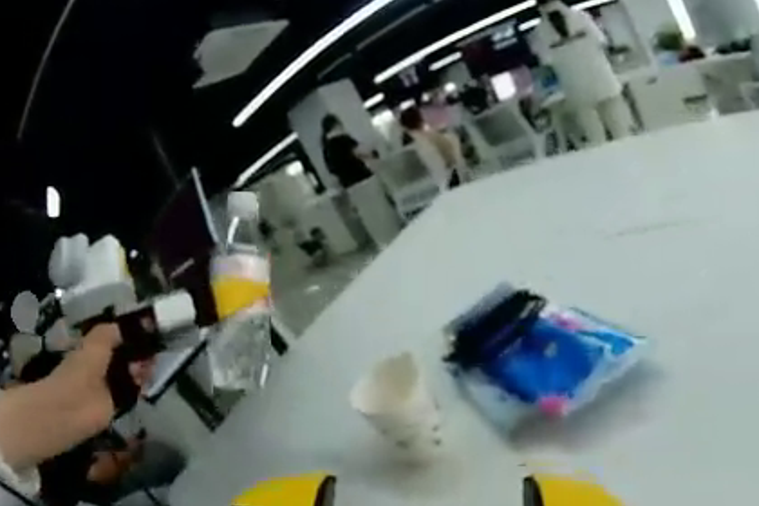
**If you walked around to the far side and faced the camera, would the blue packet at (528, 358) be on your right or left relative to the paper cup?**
left

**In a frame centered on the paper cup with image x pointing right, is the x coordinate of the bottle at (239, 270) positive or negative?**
negative

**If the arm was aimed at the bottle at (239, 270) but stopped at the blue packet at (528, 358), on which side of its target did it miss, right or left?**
right

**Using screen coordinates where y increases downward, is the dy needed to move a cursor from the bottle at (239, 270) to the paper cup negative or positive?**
positive

